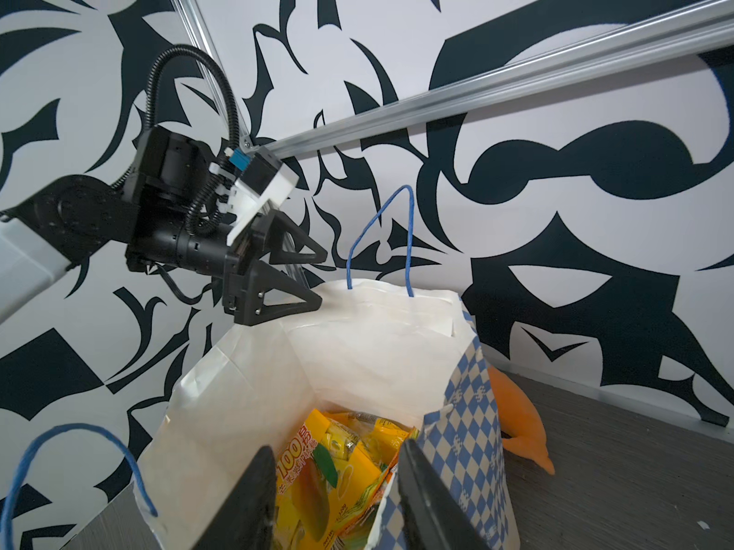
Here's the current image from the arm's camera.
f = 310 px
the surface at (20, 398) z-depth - 47 centimetres
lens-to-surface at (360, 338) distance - 36 centimetres
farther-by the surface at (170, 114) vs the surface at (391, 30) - 17 centimetres
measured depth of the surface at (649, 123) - 32 centimetres
